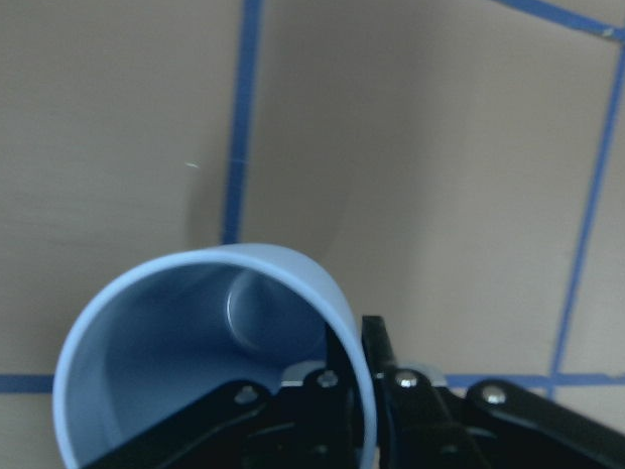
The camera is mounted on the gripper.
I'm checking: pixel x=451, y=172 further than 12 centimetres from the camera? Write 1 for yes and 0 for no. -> 1
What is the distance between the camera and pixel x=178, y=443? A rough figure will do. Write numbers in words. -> nine centimetres
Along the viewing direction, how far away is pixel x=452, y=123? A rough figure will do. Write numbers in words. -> twenty-eight centimetres
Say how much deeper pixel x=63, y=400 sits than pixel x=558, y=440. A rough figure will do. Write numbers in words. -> four centimetres
